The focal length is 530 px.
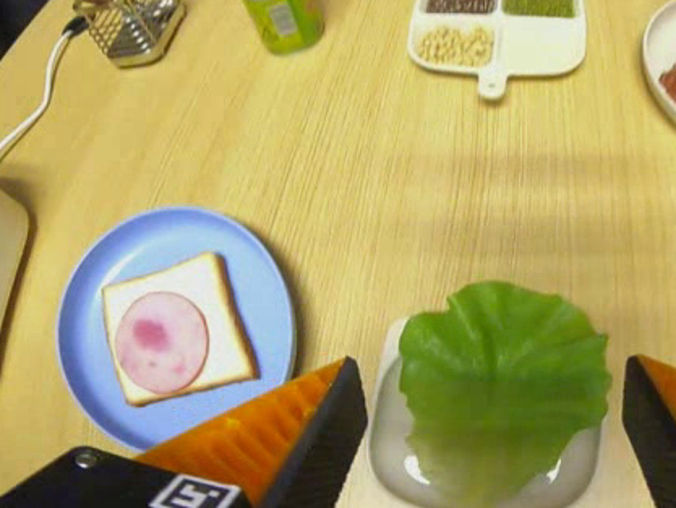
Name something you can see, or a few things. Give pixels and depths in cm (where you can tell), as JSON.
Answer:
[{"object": "wire basket", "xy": [127, 8]}, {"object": "small tray", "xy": [402, 468], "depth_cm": 29.5}, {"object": "bread slice", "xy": [179, 327], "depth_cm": 35.2}]

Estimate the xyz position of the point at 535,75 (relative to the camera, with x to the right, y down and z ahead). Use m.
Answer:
(0.155, -0.163, 0.381)

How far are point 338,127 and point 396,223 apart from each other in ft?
0.367

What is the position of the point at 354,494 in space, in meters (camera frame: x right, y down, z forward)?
(-0.002, 0.176, 0.311)

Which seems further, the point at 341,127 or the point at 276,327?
the point at 341,127

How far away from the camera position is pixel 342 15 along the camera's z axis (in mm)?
484

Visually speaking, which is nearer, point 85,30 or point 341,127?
point 341,127

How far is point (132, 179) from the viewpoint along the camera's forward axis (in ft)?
1.503

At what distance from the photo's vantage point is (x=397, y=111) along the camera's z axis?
414mm

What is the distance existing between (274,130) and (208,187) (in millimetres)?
78

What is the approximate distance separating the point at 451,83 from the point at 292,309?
246 mm

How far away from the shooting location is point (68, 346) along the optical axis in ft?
1.236

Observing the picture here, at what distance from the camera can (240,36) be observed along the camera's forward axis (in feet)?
1.666

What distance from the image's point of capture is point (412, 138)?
39.7 centimetres

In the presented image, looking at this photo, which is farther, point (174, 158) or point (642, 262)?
point (174, 158)

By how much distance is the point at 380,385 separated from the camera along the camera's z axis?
32.4cm

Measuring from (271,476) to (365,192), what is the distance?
0.307 meters

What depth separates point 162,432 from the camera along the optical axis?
0.346m
